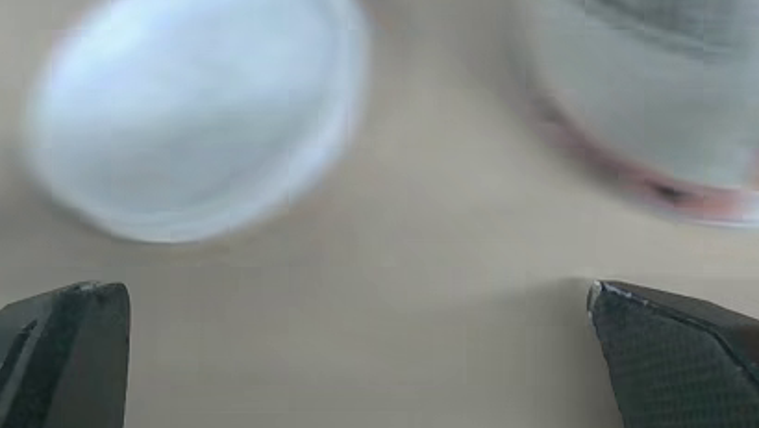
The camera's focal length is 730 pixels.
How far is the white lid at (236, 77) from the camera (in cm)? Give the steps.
Real size ≈ 6.1 cm
Endpoints: (50, 193), (357, 2)
Size in pixels = √((357 - 50)² + (193 - 2)²) = 362 px
Depth = focal length · real size / size in pixels = 730 · 6.1 / 362 = 12.3 cm
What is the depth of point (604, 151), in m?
0.10
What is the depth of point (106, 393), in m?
0.09
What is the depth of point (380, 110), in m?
0.12
